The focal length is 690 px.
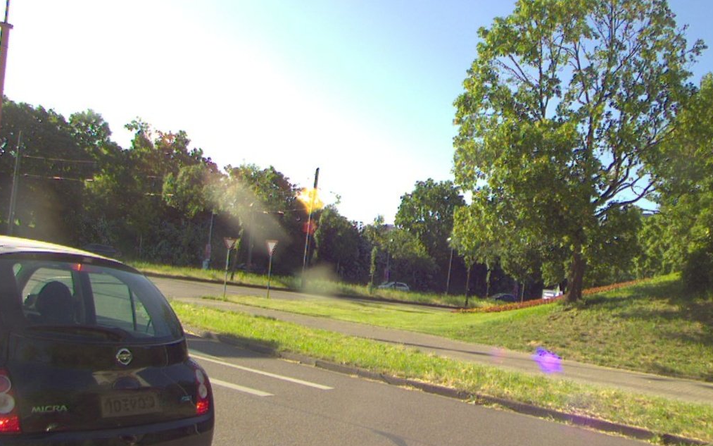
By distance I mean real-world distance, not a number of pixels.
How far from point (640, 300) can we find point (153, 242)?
6124 cm

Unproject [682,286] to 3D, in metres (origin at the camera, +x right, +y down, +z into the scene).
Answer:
(10.80, 2.00, 22.32)

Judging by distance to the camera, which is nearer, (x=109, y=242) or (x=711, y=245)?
(x=711, y=245)

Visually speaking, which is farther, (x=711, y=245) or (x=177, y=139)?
(x=177, y=139)

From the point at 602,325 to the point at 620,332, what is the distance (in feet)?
3.74

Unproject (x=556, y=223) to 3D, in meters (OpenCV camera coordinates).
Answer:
(6.38, 0.01, 21.88)

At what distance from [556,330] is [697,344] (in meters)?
4.69

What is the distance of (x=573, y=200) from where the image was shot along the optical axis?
22.4 meters

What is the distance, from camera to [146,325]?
4.31 m

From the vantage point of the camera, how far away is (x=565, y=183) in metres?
22.4

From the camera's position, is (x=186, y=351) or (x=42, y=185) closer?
(x=186, y=351)

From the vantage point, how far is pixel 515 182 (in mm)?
19837

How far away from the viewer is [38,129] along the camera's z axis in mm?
67262

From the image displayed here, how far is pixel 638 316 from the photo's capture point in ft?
68.1

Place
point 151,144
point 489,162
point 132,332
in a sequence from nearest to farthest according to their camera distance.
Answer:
point 132,332 < point 489,162 < point 151,144

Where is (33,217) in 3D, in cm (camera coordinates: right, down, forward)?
(-3214, -38, 7200)

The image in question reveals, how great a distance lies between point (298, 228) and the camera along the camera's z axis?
80.9m

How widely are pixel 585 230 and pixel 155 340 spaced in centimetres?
1722

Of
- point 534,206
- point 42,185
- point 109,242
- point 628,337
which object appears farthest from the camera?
point 109,242

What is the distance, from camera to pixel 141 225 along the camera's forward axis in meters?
72.7

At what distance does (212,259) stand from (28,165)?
2002 centimetres

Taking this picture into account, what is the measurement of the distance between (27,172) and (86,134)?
15.0 meters

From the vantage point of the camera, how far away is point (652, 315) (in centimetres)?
2050
